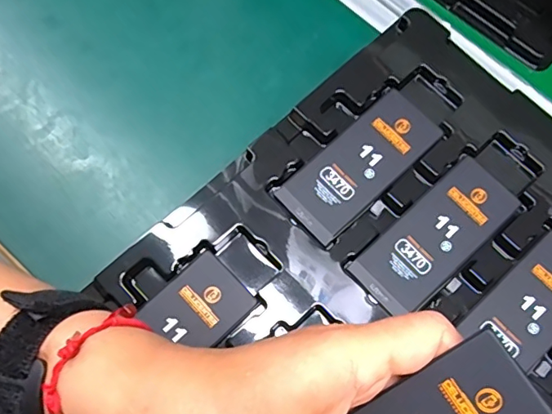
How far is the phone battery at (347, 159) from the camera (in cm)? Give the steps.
Edge pixels: (297, 221), (417, 107)
True size ≈ 9.6 cm
Apparent size = √((417 − 297)² + (221 − 107)²) = 166 px
Focal length ≈ 500 px
Depth = focal length × true size / apparent size = 500 × 9.6 / 166 = 28.9 cm
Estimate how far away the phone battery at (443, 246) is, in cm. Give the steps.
Edge pixels: (373, 297), (494, 177)
True size ≈ 9.5 cm
Apparent size = √((494 − 373)² + (297 − 177)²) = 170 px
Depth = focal length × true size / apparent size = 500 × 9.5 / 170 = 27.9 cm
